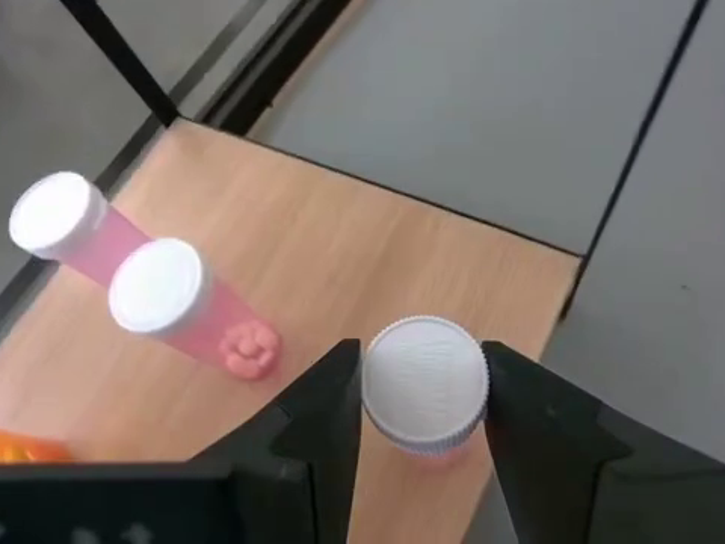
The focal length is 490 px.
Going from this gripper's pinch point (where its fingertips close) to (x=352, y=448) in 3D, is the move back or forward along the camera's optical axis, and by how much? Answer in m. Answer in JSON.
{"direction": "back", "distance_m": 0.021}

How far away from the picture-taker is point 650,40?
0.27 meters

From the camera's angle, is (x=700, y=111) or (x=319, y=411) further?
(x=700, y=111)

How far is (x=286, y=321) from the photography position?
18.9cm

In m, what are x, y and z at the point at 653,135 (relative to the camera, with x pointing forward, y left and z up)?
(0.241, -0.147, 0.069)

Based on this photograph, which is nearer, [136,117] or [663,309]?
[663,309]

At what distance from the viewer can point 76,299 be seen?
0.21 metres

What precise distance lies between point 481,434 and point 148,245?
0.11 meters

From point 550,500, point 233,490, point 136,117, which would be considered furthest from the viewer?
point 136,117

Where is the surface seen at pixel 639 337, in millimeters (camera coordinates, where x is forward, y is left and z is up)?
(204, -118, -28)

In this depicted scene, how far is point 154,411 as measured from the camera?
0.603 ft

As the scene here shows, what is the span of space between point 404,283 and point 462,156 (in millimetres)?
112

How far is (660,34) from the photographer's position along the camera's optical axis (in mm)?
264

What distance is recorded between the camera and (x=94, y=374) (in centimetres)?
19.5

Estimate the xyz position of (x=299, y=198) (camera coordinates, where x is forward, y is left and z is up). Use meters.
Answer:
(0.212, 0.027, 0.031)

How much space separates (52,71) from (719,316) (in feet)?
7.24

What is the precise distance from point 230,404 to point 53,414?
0.07 m

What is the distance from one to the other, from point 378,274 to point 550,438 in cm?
12.3

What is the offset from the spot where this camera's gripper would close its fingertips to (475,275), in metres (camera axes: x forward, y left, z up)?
(0.070, -0.028, 0.019)

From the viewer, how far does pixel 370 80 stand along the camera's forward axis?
304mm

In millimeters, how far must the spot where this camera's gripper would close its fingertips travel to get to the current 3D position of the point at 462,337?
11

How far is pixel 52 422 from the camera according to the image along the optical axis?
190 mm

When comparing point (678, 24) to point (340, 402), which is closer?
point (340, 402)

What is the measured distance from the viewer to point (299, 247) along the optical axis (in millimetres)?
202

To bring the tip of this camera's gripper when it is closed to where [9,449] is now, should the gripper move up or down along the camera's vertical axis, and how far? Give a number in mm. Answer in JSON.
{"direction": "down", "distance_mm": 36}

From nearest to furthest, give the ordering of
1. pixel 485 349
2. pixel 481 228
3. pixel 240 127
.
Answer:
pixel 485 349 < pixel 481 228 < pixel 240 127

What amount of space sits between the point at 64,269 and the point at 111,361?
0.05 meters
